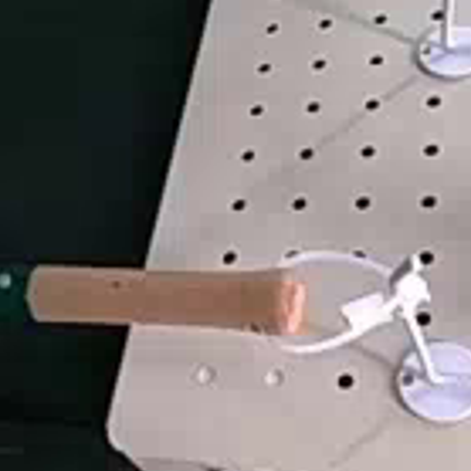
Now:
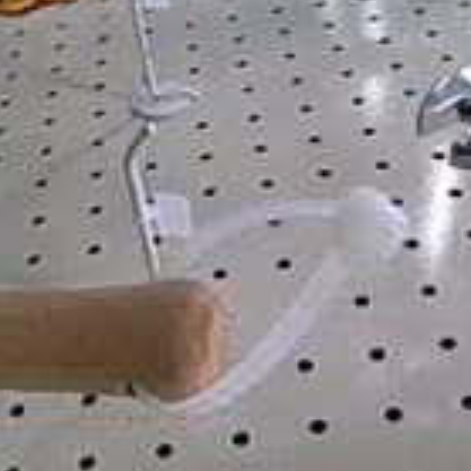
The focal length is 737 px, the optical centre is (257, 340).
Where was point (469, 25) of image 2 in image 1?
out of view
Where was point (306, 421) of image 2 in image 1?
out of view
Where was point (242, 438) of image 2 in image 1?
out of view
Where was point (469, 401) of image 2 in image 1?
out of view
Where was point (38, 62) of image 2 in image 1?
out of view
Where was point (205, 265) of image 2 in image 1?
out of view
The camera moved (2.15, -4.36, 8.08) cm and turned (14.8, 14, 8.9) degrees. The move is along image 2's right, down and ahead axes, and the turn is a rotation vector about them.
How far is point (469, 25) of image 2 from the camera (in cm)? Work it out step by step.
Match in image 1: out of view, so can't triangulate
Depth by eye ≈ 44.1 cm
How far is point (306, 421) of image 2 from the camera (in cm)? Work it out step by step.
Match in image 1: out of view, so can't triangulate
Depth by eye ≈ 27.5 cm
